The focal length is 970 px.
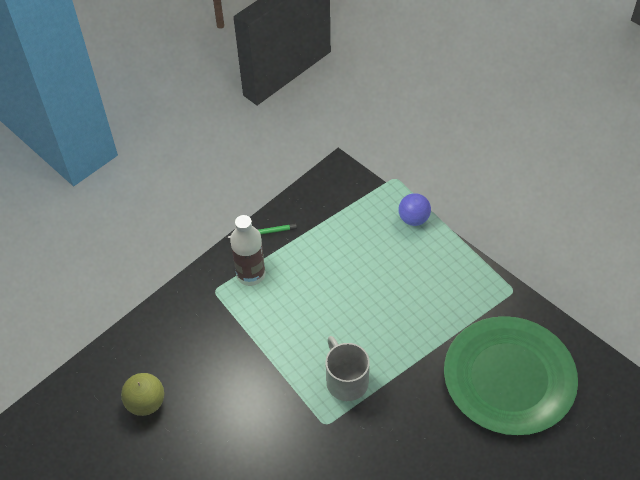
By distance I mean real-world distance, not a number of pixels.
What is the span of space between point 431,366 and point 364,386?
14.2cm

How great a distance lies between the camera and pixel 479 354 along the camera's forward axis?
1.821m

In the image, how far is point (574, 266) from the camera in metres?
2.908

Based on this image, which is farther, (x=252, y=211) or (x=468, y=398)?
(x=252, y=211)

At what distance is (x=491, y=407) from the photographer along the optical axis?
1.756 metres

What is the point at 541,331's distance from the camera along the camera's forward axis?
183.3 cm

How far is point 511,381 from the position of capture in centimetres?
178.7

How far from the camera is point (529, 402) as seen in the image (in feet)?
5.779

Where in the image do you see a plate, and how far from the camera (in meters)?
(511,375), 1.794 meters

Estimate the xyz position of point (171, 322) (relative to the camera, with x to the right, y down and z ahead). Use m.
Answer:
(-0.288, 0.160, 1.881)

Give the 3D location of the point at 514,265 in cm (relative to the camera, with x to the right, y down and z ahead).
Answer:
(58.5, 7.7, 291.5)

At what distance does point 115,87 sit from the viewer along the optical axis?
338.4cm

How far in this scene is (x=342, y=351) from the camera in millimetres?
1776

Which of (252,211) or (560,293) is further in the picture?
(252,211)

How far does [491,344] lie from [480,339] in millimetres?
23

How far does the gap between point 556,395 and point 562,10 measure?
217.3 cm

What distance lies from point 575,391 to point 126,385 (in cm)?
81.0

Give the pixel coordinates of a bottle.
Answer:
(247,252)

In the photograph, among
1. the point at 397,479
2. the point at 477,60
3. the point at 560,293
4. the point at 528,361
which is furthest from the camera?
the point at 477,60
